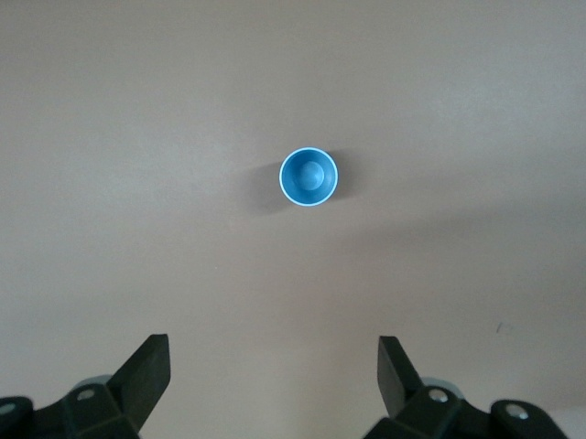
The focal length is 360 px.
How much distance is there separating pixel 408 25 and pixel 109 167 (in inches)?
20.72

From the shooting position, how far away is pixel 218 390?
2.089 ft

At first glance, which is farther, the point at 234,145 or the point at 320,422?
the point at 320,422

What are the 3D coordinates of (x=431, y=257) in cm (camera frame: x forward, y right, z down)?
(59.4, 22.8, 5.7)

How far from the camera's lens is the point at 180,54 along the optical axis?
0.55 meters

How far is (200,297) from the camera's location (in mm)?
611

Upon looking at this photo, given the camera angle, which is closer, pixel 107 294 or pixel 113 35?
pixel 113 35

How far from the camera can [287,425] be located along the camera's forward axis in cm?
64.5

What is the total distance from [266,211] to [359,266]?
0.18 metres

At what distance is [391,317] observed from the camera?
611mm

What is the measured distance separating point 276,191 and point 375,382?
0.38 m

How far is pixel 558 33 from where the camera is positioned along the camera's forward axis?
538mm

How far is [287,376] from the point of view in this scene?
63.1cm

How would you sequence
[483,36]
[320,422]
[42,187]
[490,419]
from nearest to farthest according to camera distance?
1. [490,419]
2. [483,36]
3. [42,187]
4. [320,422]

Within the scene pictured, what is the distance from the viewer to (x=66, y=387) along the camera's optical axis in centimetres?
64.1

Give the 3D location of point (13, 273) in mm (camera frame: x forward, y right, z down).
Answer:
(610, -490, 86)

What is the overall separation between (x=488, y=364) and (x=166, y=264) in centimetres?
58.9
